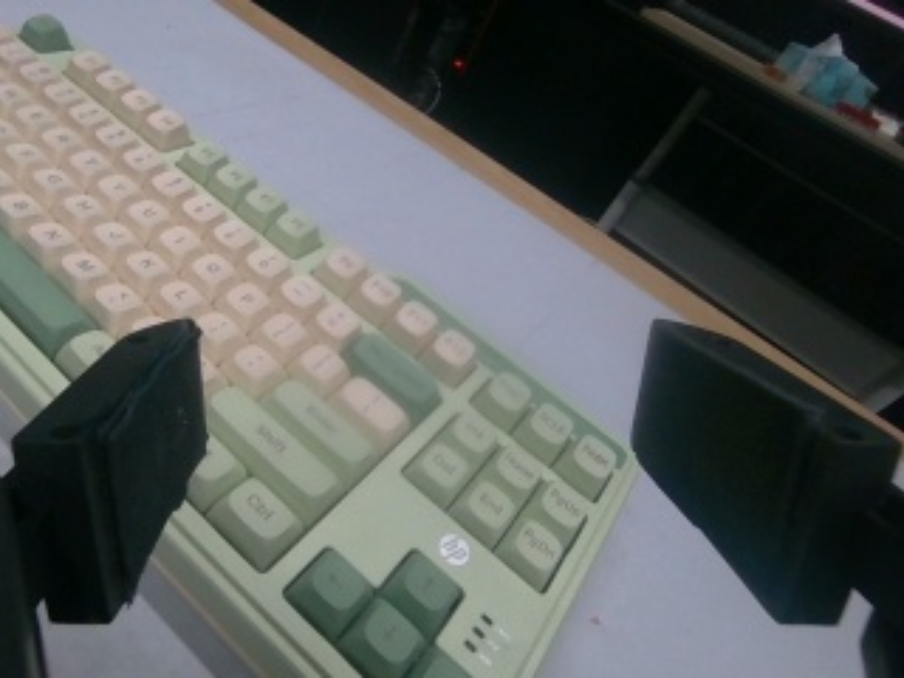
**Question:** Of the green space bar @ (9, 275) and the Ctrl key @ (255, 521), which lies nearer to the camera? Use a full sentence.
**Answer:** Of the two, the green space bar @ (9, 275) and the Ctrl key @ (255, 521), the one nearest the camera is the Ctrl key.

